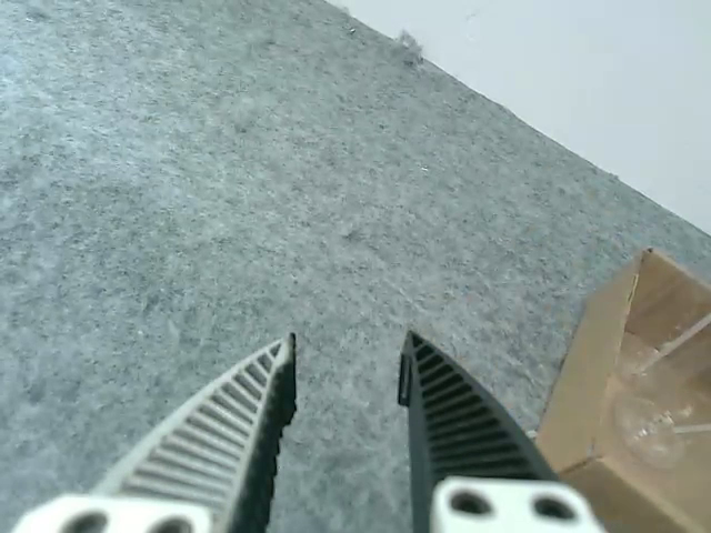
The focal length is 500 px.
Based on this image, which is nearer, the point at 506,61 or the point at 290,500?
the point at 290,500

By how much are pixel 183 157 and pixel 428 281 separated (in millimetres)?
146

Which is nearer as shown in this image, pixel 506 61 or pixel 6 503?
pixel 6 503

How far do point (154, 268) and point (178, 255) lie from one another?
1.2 cm

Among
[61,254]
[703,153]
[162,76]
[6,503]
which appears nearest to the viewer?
[6,503]

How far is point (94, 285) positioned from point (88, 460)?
2.90 inches

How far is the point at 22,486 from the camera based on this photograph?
16.1 centimetres

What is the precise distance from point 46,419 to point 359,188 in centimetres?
18.7

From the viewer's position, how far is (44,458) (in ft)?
0.547

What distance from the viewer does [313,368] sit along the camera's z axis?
0.708ft

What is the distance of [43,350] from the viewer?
189mm

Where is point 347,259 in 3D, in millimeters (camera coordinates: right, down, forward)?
(-3, -6, 254)

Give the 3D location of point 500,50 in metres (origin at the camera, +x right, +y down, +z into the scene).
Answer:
(0.132, -0.198, 0.450)

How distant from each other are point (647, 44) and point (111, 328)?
440 millimetres

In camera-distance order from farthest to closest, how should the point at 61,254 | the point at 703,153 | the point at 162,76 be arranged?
the point at 703,153 > the point at 162,76 > the point at 61,254

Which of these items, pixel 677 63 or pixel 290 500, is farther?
pixel 677 63

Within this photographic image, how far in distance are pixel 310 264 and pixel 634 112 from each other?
13.81 inches

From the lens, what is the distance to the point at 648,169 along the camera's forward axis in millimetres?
454

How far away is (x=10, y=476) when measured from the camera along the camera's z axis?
0.161 meters

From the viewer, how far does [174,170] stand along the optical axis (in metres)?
0.261

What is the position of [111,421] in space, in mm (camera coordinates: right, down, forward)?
(-87, 54, 181)

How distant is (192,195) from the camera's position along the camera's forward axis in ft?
0.832

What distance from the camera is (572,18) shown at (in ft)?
1.362
